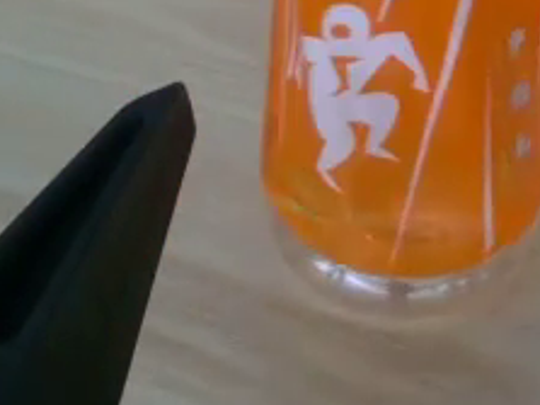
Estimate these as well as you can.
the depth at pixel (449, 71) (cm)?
Around 14.6 cm
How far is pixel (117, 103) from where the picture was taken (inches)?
Around 10.5 in
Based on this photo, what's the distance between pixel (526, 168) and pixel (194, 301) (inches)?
Around 3.5 in
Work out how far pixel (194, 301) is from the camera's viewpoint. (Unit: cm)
Around 20.7 cm
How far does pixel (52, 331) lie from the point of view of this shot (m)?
Around 0.085 m
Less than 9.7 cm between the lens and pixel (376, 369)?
No
